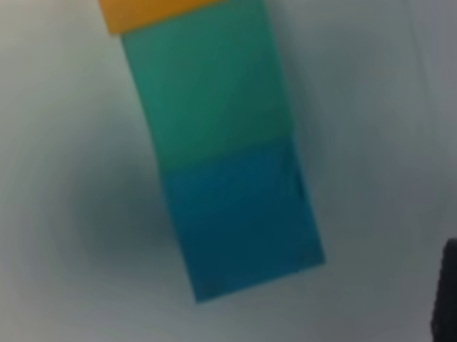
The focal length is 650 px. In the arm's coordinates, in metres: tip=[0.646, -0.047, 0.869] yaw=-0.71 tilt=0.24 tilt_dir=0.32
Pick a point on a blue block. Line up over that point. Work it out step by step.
Blue block: at (264, 220)
Where the gripper would land: (126, 159)
Offset right in the picture ≈ 0.045 m
Offset up in the picture ≈ -0.020 m
Picture right, in the arm's axes = (cos(yaw), sin(yaw)) = (cos(-0.71), sin(-0.71)) = (0.758, -0.652)
Picture up, in the arm's axes = (-sin(yaw), cos(yaw)) = (0.652, 0.758)
Move = offset right × picture right + offset up × picture up = 0.045 × (0.758, -0.652) + (-0.020) × (0.652, 0.758) = (0.021, -0.044) m
Target = tip + move = (0.646, -0.047) + (0.021, -0.044) = (0.667, -0.091) m
Length of the move = √(0.021² + (-0.044)²) = 0.049 m
Already lined up (within 0.02 m)? 0.049 ≥ 0.02, so no
